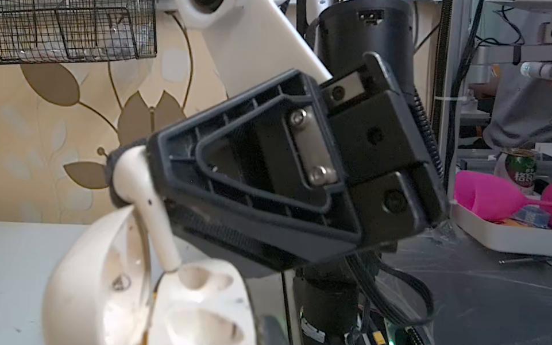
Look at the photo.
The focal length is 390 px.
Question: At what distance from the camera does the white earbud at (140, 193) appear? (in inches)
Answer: 3.8 inches.

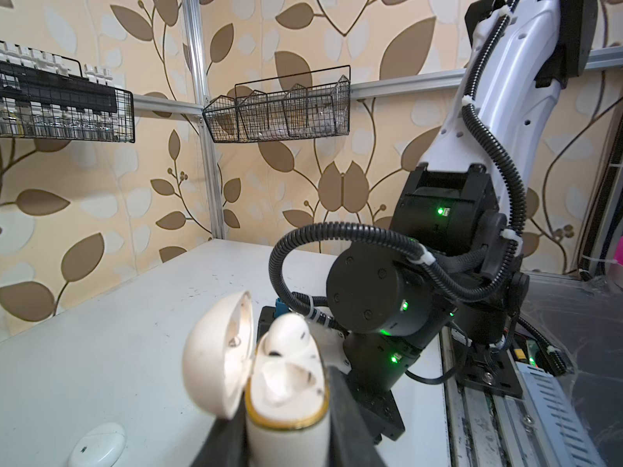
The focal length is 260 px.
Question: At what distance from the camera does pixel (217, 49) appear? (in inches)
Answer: 31.2 inches.

